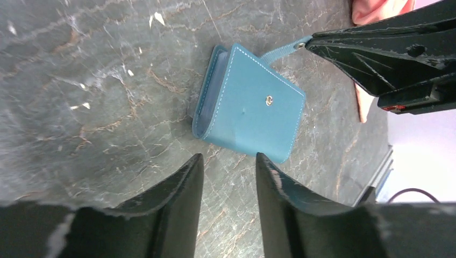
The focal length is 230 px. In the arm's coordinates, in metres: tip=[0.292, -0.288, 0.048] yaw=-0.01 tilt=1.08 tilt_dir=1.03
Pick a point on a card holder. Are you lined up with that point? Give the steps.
Card holder: pixel (250, 105)
Where the gripper would land, going straight down: (193, 153)
Offset right in the image ≈ 0.035 m
Offset up in the image ≈ 0.037 m
Image right, in the arm's axes = (cos(yaw), sin(yaw)) = (cos(-0.01), sin(-0.01)) = (1.000, -0.010)
Image up, in the arm's axes = (-sin(yaw), cos(yaw)) = (0.010, 1.000)
Move = offset right * image right + offset up * image up = 0.035 * (1.000, -0.010) + 0.037 * (0.010, 1.000) = (0.035, 0.037) m
Goal = tip + move = (0.292, -0.288) + (0.035, 0.037) = (0.327, -0.251) m
Distance to move = sqrt(0.035^2 + 0.037^2) = 0.051 m
Lined up (within 0.02 m)? 0.051 >= 0.02, so no
